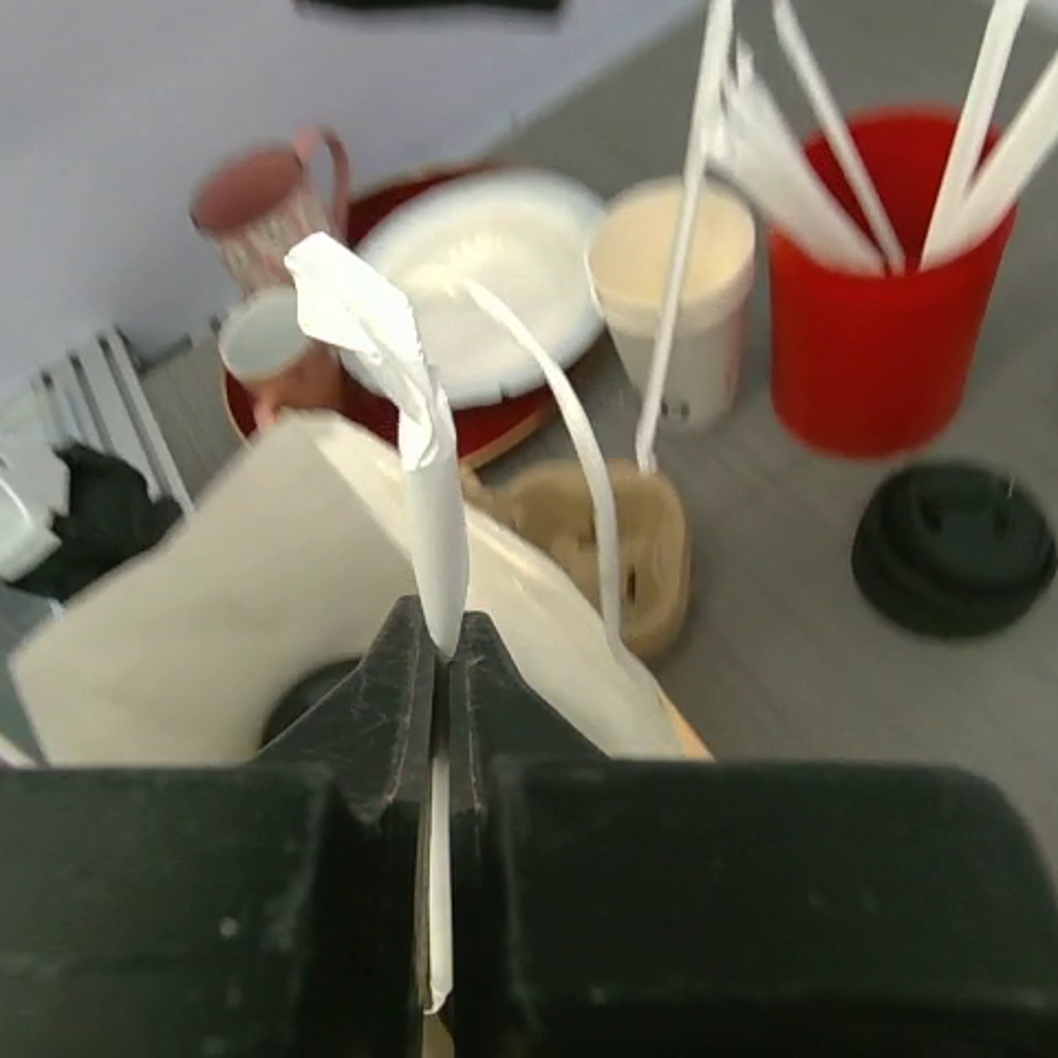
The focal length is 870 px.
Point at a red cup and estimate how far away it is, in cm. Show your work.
Position in the image: (876, 351)
Opposite edges: (826, 451), (927, 109)
Apparent size = sqrt((927 - 826)^2 + (451 - 109)^2) = 357 px
Actual size ≈ 17.8 cm
Distance from the camera = focal length * actual size / apparent size = 870 * 17.8 / 357 = 43.4 cm
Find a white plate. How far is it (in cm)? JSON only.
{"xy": [512, 230], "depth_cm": 62.9}
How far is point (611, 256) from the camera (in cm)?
46.7
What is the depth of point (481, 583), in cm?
26.2
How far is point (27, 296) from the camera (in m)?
0.711
